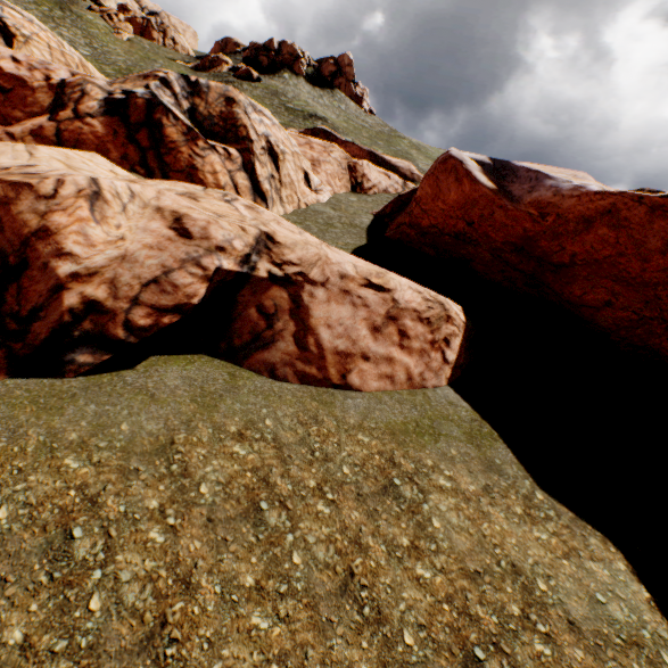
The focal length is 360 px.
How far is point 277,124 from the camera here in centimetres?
2289

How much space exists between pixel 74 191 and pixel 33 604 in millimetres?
8059

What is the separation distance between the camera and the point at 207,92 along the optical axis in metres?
19.8

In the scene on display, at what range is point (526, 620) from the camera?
21.5 ft

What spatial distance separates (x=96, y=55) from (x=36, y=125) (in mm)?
43426

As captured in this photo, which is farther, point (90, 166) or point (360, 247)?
point (360, 247)

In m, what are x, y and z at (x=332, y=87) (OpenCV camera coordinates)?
(-0.19, -45.36, 65.27)

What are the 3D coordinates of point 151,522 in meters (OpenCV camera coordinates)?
(-3.13, 3.23, 6.40)

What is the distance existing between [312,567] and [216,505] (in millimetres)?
2052

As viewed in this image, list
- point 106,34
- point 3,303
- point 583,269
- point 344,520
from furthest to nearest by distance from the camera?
point 106,34 → point 583,269 → point 3,303 → point 344,520

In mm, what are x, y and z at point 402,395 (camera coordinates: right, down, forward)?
(2017, 1785, 10775)

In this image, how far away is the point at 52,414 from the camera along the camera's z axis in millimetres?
7380

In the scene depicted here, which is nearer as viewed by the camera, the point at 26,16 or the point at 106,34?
the point at 26,16

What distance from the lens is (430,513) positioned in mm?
7841

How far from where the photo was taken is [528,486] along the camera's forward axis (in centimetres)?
897

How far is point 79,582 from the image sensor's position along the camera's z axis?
217 inches

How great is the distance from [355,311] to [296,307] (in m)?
1.85

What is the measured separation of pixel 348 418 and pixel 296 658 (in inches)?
195

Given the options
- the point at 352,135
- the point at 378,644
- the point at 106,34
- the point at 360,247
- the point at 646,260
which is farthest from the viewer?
the point at 106,34

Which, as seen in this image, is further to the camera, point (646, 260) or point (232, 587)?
point (646, 260)

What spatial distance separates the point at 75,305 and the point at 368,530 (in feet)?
25.6

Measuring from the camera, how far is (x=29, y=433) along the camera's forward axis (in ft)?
22.9

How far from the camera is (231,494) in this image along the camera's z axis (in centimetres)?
718
